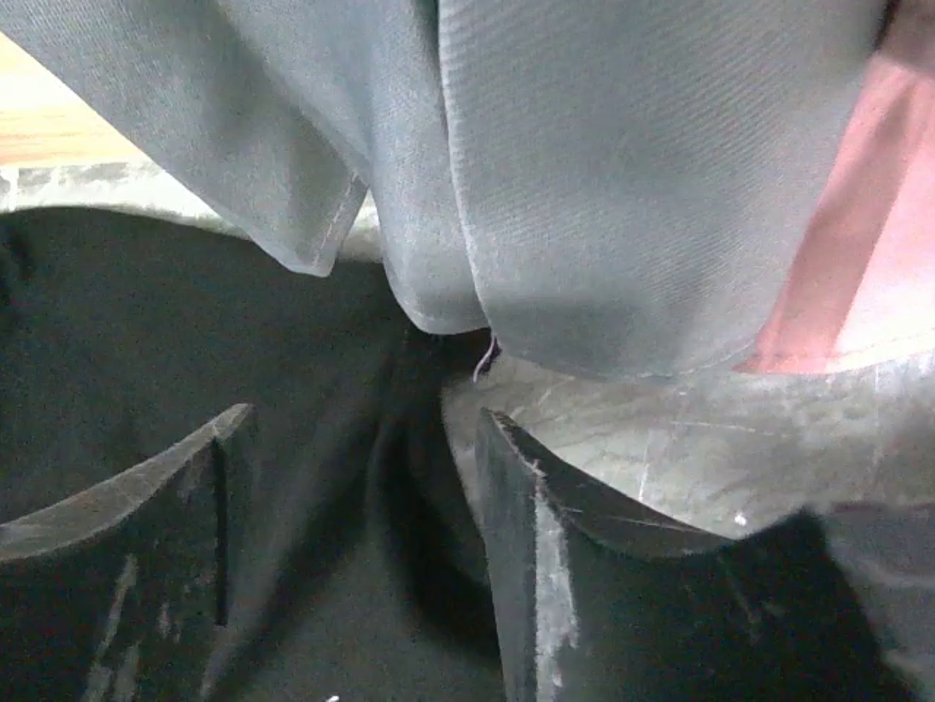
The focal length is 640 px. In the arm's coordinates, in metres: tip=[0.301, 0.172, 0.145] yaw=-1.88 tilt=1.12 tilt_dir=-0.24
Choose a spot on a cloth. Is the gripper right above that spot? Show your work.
Cloth: pixel (47, 335)
Where the gripper would land: (423, 463)
Offset right in the picture ≈ -0.190 m
Offset up in the picture ≈ 0.064 m
Picture right, in the arm's axes = (cos(yaw), sin(yaw)) = (cos(-1.88), sin(-1.88)) = (-0.304, -0.953)
Picture up, in the arm's axes = (-sin(yaw), cos(yaw)) = (0.953, -0.304)
Move = offset right · picture right + offset up · picture up = -0.190 · (-0.304, -0.953) + 0.064 · (0.953, -0.304) = (0.119, 0.162) m
Goal = tip + move = (0.301, 0.172) + (0.119, 0.162) = (0.420, 0.334) m
Distance to move = √(0.119² + 0.162²) = 0.201 m
Lined up (within 0.02 m)? 0.201 ≥ 0.02, so no
